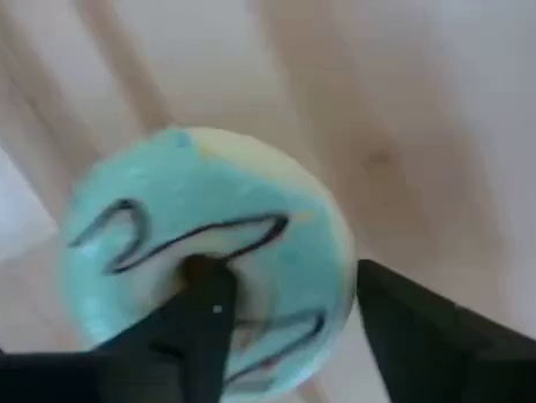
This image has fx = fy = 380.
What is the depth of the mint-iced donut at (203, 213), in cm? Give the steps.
Actual size ≈ 7.1 cm
Edges: (74, 198), (346, 320)
Size in pixels = √((346 - 74)² + (320 - 198)²) = 298 px
Depth = focal length · actual size / size in pixels = 380 · 7.1 / 298 = 9.1 cm
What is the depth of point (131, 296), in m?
0.09
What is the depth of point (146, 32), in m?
0.10
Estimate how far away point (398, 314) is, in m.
0.08
